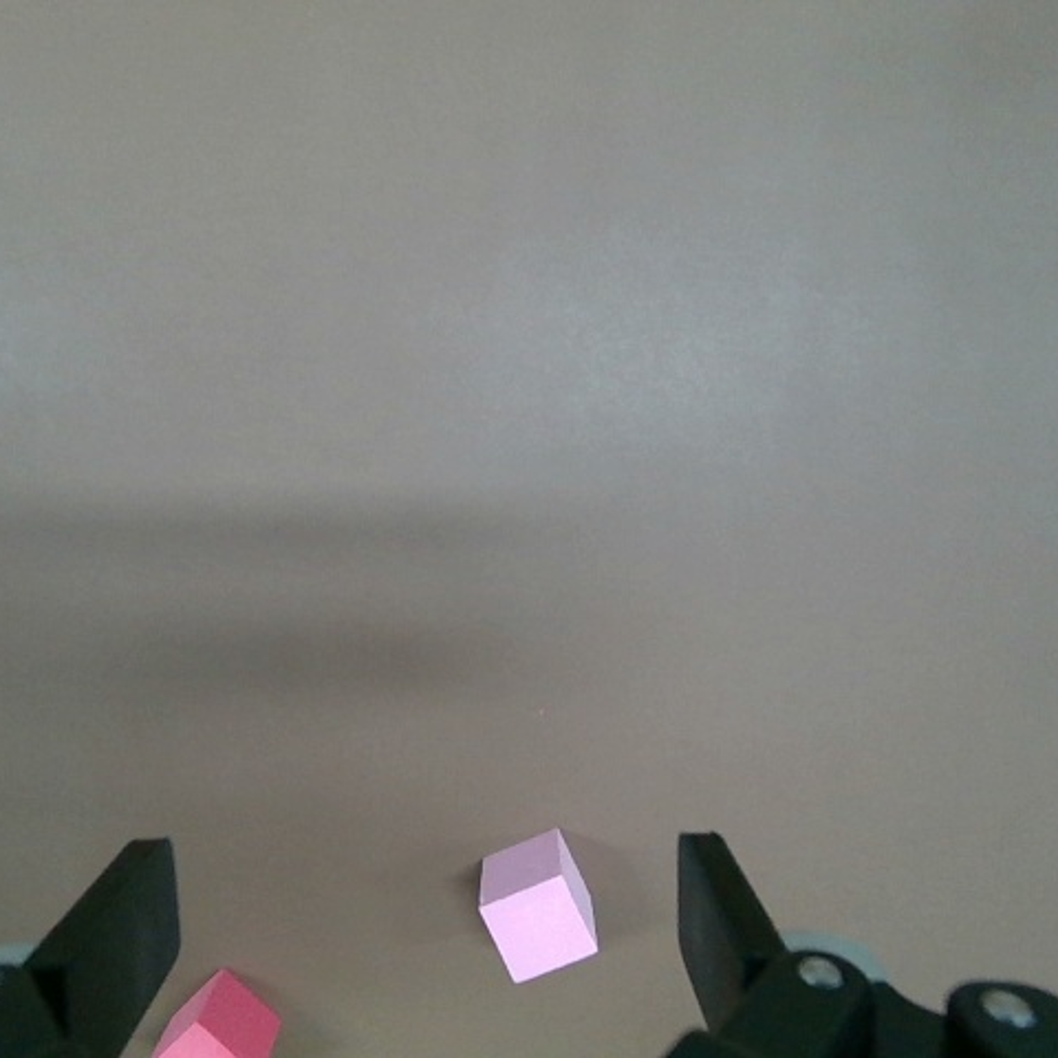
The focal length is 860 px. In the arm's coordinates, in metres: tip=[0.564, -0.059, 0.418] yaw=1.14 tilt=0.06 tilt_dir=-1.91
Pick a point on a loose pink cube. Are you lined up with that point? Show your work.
Loose pink cube: pixel (534, 902)
Where the gripper would land: (498, 545)
Offset right in the picture ≈ 0.023 m
Offset up in the picture ≈ -0.224 m
Picture right, in the arm's axes = (cos(yaw), sin(yaw)) = (cos(1.14), sin(1.14)) = (0.418, 0.909)
Picture up, in the arm's axes = (-sin(yaw), cos(yaw)) = (-0.909, 0.418)
Move = offset right × picture right + offset up × picture up = 0.023 × (0.418, 0.909) + (-0.224) × (-0.909, 0.418) = (0.213, -0.073) m
Goal = tip + move = (0.564, -0.059) + (0.213, -0.073) = (0.777, -0.132) m
Length of the move = √(0.213² + (-0.073)²) = 0.225 m
Lined up (within 0.02 m)? 0.225 ≥ 0.02, so no
